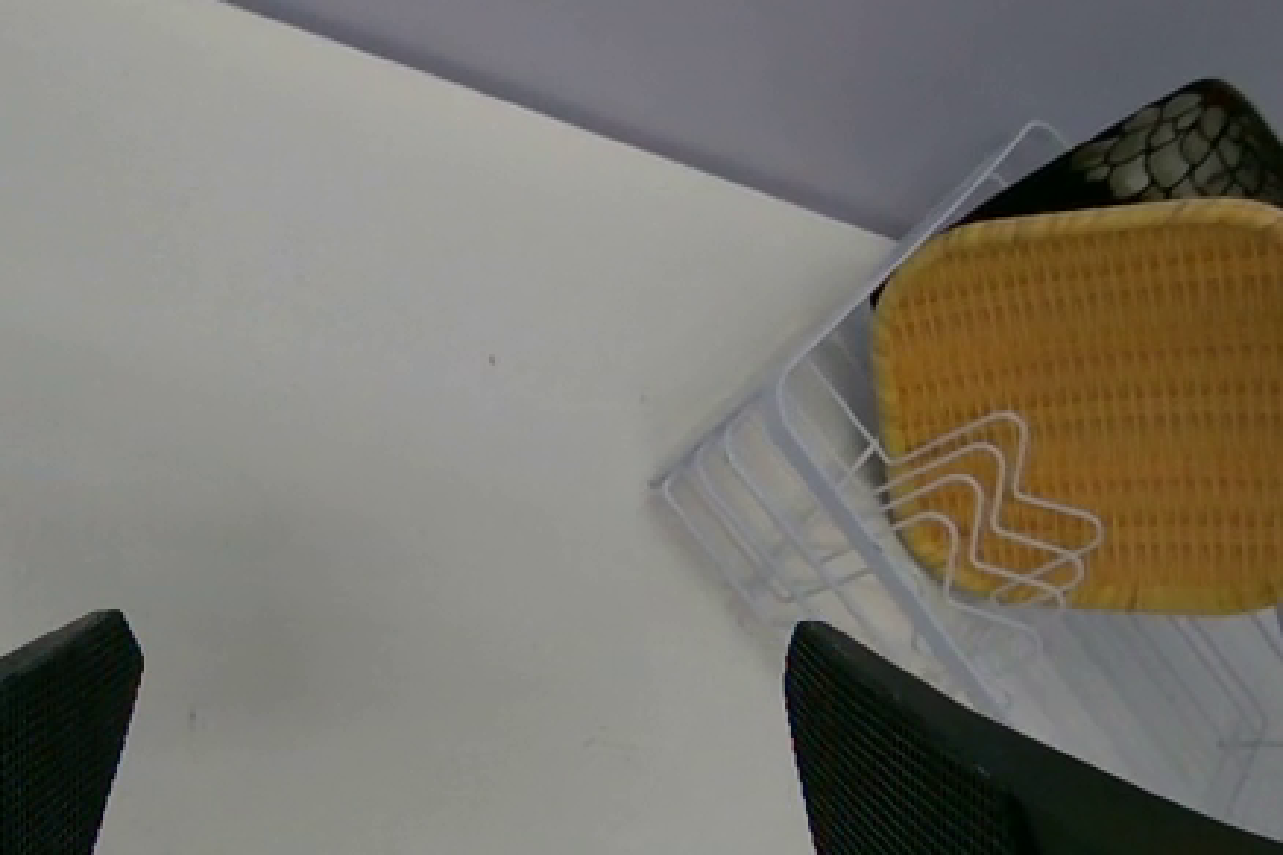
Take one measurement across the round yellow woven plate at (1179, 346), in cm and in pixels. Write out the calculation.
Physical span ≈ 18.6 cm
Opposite edges: (1121, 209), (1121, 607)
Span in the image = 607 - 209 = 398 px
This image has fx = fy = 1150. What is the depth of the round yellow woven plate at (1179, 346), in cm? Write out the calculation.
Distance = focal length · physical span / span in the image = 1150 · 18.6 / 398 = 53.7 cm
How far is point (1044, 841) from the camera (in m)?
0.079
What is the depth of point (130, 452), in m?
0.415
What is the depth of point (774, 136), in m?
0.614
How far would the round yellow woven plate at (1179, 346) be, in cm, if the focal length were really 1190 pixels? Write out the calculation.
Distance = focal length · physical span / span in the image = 1190 · 18.6 / 398 = 55.6 cm
